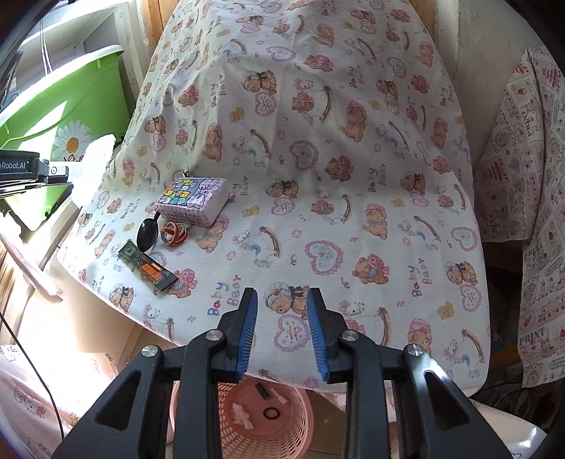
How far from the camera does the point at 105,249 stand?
0.213 m

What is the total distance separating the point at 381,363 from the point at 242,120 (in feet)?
0.832

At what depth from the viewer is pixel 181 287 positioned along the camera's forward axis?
6.85 inches

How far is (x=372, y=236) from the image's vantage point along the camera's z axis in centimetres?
19.5

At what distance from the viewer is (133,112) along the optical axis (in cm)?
45.1

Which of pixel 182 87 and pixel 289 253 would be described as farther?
pixel 182 87

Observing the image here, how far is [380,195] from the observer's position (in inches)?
9.19

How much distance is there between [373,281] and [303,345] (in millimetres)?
76

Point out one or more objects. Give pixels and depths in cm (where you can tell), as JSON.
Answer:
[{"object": "print-patterned cloth", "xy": [523, 176]}, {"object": "curled red-and-white strip", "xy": [175, 233], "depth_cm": 20.2}, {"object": "pink patterned tissue pack", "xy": [192, 201], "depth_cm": 20.6}, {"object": "dark snack wrapper", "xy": [148, 270], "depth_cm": 17.8}, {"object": "pink trash basket", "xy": [247, 417], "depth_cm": 37.4}, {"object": "black spoon", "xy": [146, 234], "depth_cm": 20.1}]

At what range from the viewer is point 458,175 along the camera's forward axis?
0.240 meters

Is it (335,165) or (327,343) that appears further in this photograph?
(335,165)

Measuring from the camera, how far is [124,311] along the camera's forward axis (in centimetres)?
16.0

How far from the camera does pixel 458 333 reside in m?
0.120

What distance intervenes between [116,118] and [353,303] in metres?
0.638

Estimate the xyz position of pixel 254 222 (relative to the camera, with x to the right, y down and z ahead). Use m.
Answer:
(-0.028, -0.008, 0.218)

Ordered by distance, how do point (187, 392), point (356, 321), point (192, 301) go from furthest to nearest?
point (192, 301), point (356, 321), point (187, 392)

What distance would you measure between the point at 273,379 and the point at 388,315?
0.320ft

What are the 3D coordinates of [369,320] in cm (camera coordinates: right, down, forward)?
(6.5, 6.7, 14.3)
